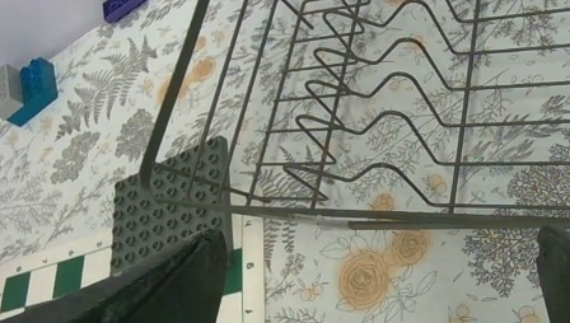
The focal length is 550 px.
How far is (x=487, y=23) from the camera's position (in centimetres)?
42.4

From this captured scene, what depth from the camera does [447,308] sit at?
353mm

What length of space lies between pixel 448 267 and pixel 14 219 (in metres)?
0.50

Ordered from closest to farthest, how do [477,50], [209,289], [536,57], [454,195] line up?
[209,289] → [454,195] → [536,57] → [477,50]

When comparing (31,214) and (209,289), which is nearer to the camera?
(209,289)

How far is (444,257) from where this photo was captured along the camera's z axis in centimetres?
36.7

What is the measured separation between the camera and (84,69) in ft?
2.35

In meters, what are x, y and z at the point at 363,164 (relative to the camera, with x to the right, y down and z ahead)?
(0.063, 0.003, 0.436)

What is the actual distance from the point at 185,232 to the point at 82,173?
0.19 meters

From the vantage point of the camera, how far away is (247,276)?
0.45 m

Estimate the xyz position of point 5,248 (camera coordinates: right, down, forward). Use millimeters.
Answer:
(-295, 94, 647)

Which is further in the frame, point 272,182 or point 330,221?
point 272,182

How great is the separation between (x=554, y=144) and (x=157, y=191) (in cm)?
35.5

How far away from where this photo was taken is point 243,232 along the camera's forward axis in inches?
18.61

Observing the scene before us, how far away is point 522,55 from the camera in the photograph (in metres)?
0.40

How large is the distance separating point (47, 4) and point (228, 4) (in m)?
0.24

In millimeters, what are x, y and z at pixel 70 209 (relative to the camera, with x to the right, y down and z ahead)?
(-217, 50, 615)

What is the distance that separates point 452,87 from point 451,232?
11.9cm

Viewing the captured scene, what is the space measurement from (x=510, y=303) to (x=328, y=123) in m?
0.21

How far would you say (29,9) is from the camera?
2.367ft

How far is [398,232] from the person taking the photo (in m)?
0.40

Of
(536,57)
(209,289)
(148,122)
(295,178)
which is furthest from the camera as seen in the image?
(148,122)

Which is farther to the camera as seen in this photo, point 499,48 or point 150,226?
point 150,226
